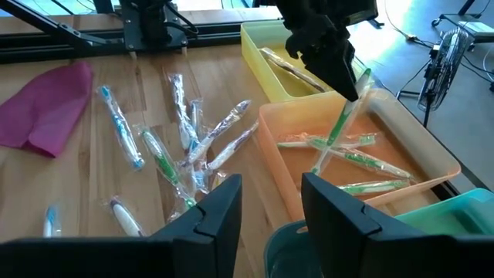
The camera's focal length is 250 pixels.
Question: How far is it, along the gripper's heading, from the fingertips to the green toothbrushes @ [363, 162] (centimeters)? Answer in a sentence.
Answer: Looking down the gripper's axis, the fingertips are behind the green toothbrushes @ [363, 162] by 26.9 cm.

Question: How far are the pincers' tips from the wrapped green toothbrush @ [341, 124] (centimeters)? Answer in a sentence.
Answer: From the fingertips, the distance to the wrapped green toothbrush @ [341, 124] comes to 27.9 cm.

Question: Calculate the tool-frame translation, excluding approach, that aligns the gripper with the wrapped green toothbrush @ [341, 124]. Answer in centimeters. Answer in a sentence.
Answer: The in-plane displacement from the gripper axis to the wrapped green toothbrush @ [341, 124] amounts to 11.7 cm to the right and 5.2 cm down.

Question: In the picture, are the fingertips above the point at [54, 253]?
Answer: Yes.

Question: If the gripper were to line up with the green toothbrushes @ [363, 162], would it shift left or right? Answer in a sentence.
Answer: The green toothbrushes @ [363, 162] lies to the gripper's right.

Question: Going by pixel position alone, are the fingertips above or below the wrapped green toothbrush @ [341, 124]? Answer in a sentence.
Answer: In the image, the fingertips are below the wrapped green toothbrush @ [341, 124].

